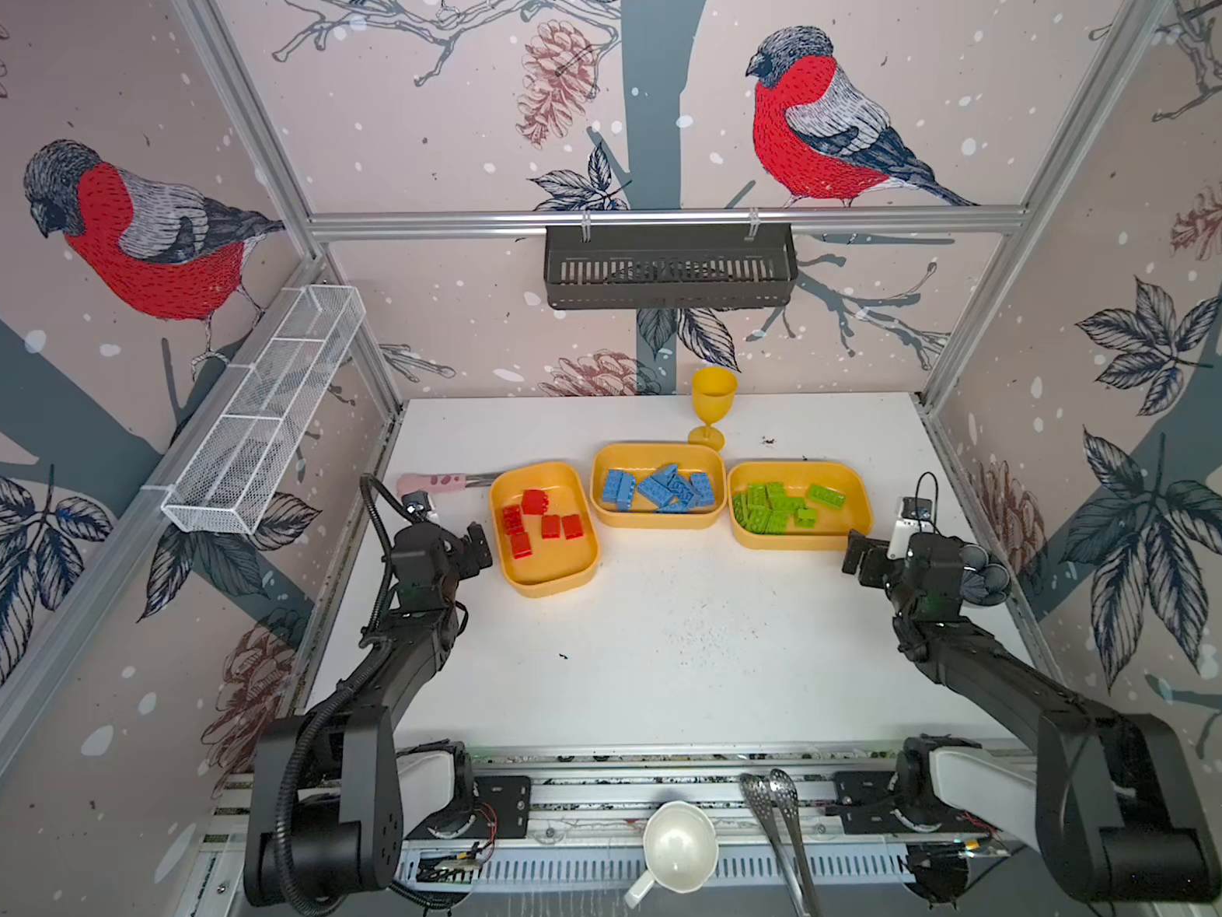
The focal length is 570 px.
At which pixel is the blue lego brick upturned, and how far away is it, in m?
(619, 485), 1.068 m
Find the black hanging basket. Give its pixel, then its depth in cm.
(753, 265), 97.9 cm
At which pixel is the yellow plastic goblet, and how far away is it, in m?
(714, 390), 1.062 m
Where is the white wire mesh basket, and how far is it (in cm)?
(288, 364), 87.2 cm
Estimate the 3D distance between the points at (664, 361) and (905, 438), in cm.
53.5
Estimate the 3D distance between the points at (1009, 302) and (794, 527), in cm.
57.5
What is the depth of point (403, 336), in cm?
116.8
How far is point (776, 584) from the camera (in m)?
0.973
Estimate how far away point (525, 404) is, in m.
1.266
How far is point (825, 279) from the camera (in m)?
1.079
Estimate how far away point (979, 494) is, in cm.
112.3
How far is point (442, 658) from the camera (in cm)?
65.0
